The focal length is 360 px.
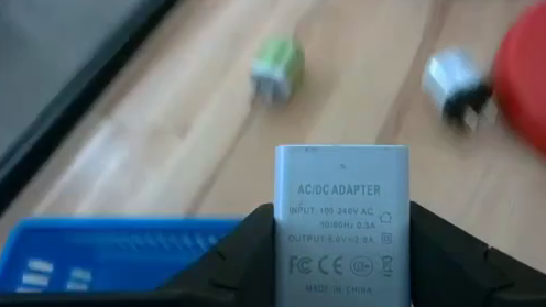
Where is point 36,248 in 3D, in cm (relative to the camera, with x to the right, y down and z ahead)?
(-12.5, 5.1, 20.1)

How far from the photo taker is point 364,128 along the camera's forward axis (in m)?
0.24

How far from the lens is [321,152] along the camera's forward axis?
0.10m

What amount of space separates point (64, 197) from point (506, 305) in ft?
0.94

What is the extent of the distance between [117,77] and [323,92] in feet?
0.60

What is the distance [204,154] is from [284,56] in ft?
0.29

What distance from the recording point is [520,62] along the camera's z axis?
0.665 ft

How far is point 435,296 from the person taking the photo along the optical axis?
77mm

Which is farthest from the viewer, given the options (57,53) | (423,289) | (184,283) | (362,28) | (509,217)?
(57,53)

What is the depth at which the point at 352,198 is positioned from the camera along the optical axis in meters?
0.09

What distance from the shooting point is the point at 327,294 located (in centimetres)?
8.7

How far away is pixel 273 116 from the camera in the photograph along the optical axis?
263 millimetres

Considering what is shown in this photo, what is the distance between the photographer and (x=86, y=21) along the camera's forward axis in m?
1.86

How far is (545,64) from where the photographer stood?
19.7 centimetres

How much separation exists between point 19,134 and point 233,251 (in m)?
0.29

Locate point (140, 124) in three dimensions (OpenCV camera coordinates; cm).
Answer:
(-10.2, -2.2, 28.8)

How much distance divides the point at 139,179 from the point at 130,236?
77mm

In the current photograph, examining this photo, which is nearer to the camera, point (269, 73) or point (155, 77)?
point (269, 73)

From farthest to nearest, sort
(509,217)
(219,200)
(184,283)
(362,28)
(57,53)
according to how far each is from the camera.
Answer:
(57,53)
(362,28)
(219,200)
(509,217)
(184,283)

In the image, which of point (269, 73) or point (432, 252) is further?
point (269, 73)

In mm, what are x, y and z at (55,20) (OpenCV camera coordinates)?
(-1109, -684, 1931)

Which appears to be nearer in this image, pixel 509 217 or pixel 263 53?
pixel 509 217

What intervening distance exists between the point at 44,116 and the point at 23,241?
0.446 ft
